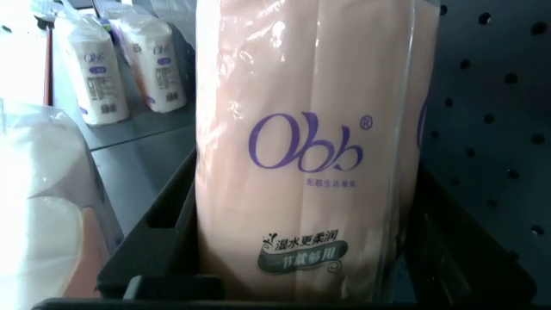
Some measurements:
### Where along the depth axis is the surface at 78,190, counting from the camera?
0.150 m

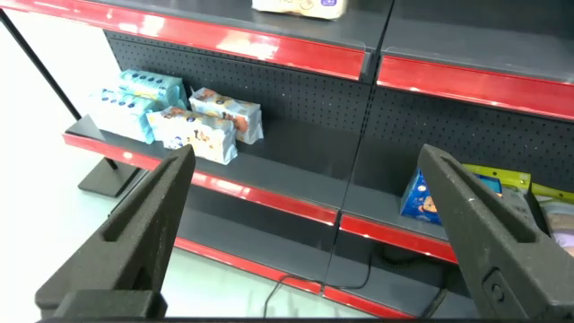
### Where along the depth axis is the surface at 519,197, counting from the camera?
0.684 m

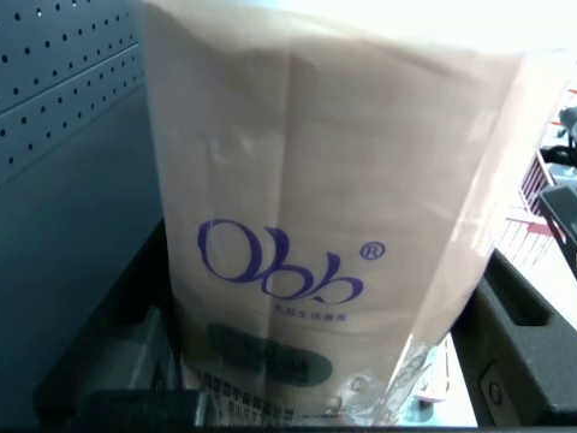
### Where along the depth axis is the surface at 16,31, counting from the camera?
0.320 m

